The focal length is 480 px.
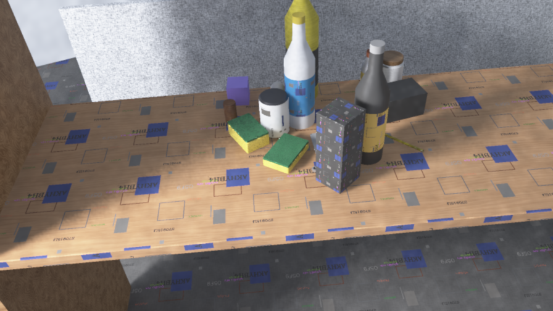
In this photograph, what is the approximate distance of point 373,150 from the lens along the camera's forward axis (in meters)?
1.121

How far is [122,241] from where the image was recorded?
100.8 cm

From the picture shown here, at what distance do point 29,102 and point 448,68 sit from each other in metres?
1.443

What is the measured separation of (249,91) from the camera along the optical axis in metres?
1.409

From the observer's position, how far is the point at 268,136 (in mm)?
1204

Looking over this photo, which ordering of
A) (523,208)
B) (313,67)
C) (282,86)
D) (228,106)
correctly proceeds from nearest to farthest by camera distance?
(523,208) < (313,67) < (228,106) < (282,86)

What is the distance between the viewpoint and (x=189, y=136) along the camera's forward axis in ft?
4.144

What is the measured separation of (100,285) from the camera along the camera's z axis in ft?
5.485

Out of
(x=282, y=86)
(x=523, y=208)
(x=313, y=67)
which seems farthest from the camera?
(x=282, y=86)

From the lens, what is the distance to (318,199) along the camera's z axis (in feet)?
3.516

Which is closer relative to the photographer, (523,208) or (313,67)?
(523,208)

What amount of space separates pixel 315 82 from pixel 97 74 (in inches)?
33.94

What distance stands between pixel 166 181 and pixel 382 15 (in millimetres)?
996

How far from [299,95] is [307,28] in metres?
0.173

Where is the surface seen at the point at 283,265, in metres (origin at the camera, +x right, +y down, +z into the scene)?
(0.031, 0.474, 2.083)

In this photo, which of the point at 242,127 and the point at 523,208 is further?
the point at 242,127

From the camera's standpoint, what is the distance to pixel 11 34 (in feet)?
3.956

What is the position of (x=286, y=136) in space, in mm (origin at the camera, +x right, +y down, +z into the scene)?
(24, -47, 1203)

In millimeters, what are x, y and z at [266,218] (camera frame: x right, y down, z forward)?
(-21, 135, 1038)

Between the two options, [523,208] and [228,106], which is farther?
[228,106]

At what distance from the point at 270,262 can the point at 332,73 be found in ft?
2.819

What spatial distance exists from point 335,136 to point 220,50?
0.862 meters

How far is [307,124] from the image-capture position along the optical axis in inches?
49.59
